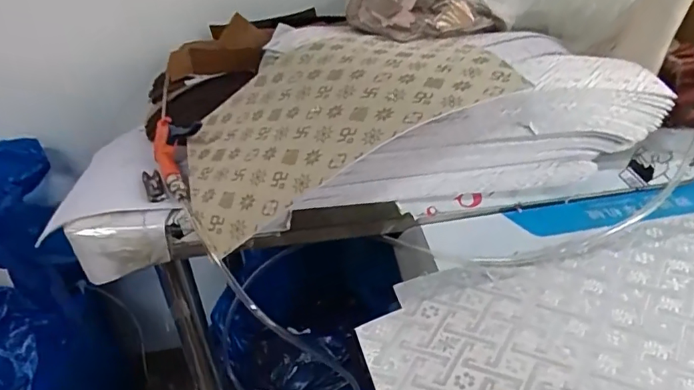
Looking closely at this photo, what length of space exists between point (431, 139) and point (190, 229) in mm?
302

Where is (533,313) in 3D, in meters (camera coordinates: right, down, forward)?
(0.174, 0.110, 0.467)

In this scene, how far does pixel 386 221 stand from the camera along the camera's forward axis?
63.5 cm

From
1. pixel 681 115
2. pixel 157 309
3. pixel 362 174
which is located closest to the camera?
pixel 362 174

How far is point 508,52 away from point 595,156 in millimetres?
195

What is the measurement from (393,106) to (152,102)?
466 millimetres

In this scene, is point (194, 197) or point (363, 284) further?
point (363, 284)

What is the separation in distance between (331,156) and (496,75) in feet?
0.672

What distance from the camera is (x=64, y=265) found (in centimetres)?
103.4

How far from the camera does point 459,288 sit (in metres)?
0.521

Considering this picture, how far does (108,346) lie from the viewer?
1151 millimetres

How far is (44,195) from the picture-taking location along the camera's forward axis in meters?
1.049

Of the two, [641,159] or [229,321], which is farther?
[229,321]

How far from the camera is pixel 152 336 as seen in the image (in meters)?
1.285

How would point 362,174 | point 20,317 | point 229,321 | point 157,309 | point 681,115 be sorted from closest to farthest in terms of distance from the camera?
point 362,174 < point 681,115 < point 20,317 < point 229,321 < point 157,309

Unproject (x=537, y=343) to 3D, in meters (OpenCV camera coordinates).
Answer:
(0.166, 0.130, 0.437)

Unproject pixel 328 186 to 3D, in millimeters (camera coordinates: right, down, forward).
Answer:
(-21, -10, 587)

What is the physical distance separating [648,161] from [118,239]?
0.650 meters

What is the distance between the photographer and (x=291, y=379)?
3.123 ft

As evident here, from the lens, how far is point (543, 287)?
1.615 ft

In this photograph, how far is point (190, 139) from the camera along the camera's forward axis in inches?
26.58

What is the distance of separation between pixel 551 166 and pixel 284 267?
0.536 metres
